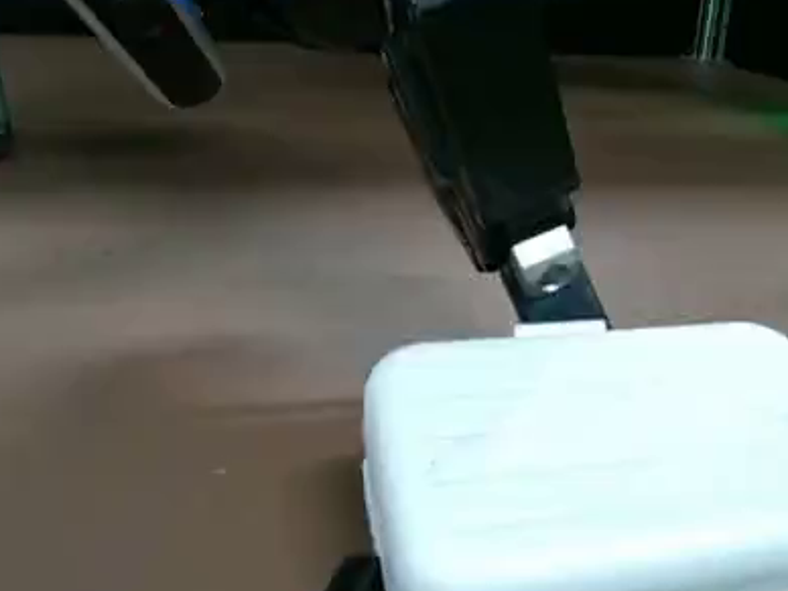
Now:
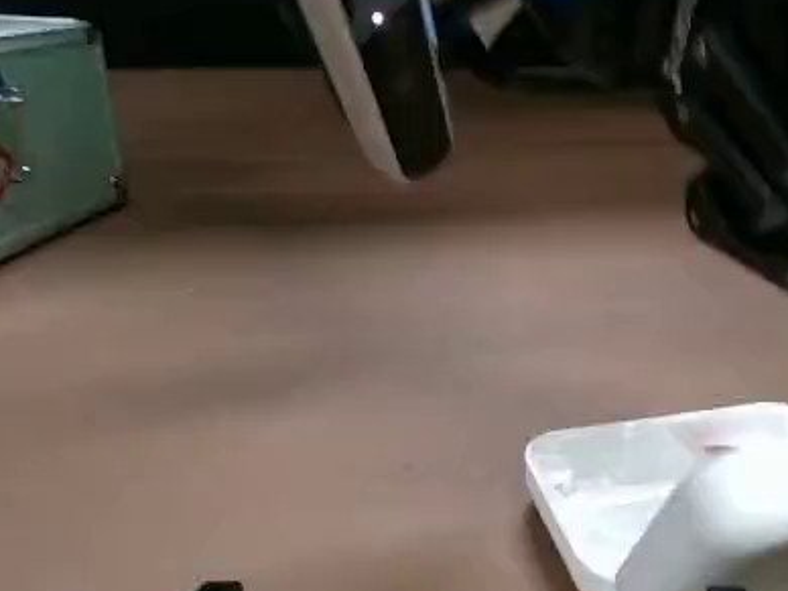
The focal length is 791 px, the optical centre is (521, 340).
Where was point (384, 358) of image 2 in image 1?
[249, 329]
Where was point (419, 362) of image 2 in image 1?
[291, 335]
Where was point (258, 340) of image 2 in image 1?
[101, 303]
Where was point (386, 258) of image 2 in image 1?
[294, 221]
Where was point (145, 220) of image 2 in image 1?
[29, 172]
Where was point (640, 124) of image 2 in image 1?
[622, 106]
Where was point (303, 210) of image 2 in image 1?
[217, 170]
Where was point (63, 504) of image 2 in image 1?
out of view
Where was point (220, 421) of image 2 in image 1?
[3, 397]
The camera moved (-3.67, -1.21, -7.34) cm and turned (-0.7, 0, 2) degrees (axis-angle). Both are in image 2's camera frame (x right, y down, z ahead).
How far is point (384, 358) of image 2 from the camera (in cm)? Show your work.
In image 1: (249, 329)
Lens distortion: small
Corrected for the turn = (249, 329) rotated by (0.7, 0, -2) degrees = (249, 329)
Shift in x = 249 − 384 = -135 px
Pixels from centre = 249 − 521 = -272 px
Depth = (focal length × move right − pixels from centre × move ahead) ÷ shift = (791 × (-3.67) − (-272) × (-7.34)) ÷ (-135) = (-2902.97 − 1996.48) ÷ (-135) = -4899.45 ÷ (-135) = 36.3 cm
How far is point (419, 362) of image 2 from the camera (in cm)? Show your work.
In image 1: (291, 335)
Lens distortion: small
Corrected for the turn = (291, 335) rotated by (0.7, 0, -2) degrees = (291, 333)
Shift in x = 291 − 419 = -128 px
Pixels from centre = 291 − 521 = -230 px
Depth = (focal length × move right − pixels from centre × move ahead) ÷ shift = (791 × (-3.67) − (-230) × (-7.34)) ÷ (-128) = (-2902.97 − 1688.2) ÷ (-128) = -4591.17 ÷ (-128) = 35.9 cm
